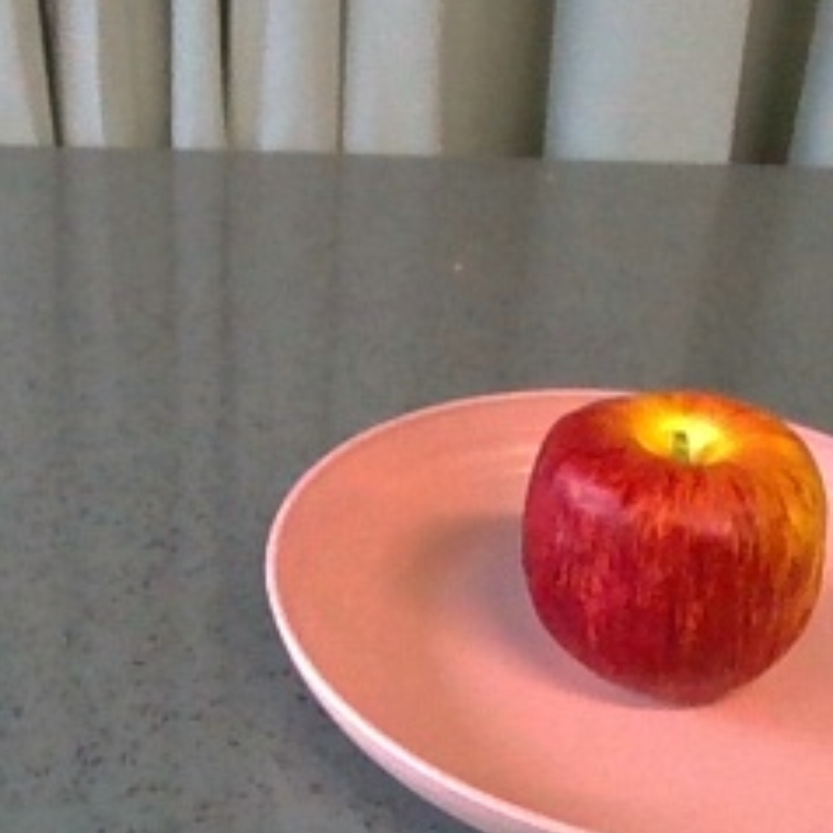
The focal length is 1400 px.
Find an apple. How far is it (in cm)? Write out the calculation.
Pixel: (677, 502)
Opposite edges: (673, 393), (673, 705)
Size in pixels = 705 − 393 = 312 px
Real size ≈ 7.4 cm
Distance = focal length × real size ÷ size in pixels = 1400 × 7.4 ÷ 312 = 33.2 cm
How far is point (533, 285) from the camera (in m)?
0.582
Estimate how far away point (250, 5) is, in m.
0.692
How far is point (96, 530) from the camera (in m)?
0.407
